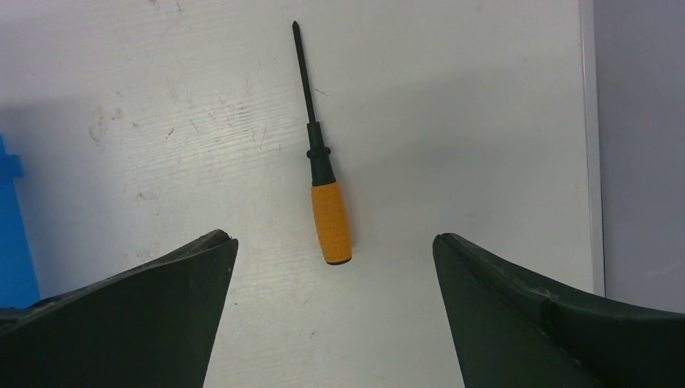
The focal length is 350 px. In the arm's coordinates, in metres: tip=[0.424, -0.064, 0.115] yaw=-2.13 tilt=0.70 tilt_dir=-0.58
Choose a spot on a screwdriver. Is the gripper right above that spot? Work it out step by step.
Screwdriver: pixel (331, 224)
Spot straight below the gripper: (332, 199)
Offset right in the image ≈ -0.001 m
Offset up in the image ≈ -0.016 m
Image right, in the arm's axes = (cos(yaw), sin(yaw)) = (cos(-2.13), sin(-2.13)) = (-0.531, -0.848)
Image up, in the arm's axes = (-sin(yaw), cos(yaw)) = (0.848, -0.531)
Move = offset right × image right + offset up × image up = -0.001 × (-0.531, -0.848) + (-0.016) × (0.848, -0.531) = (-0.013, 0.009) m
Goal = tip + move = (0.424, -0.064) + (-0.013, 0.009) = (0.411, -0.055) m
Length of the move = √((-0.013)² + 0.009²) = 0.016 m
Lined up (within 0.02 m)? 0.016 < 0.02, so yes
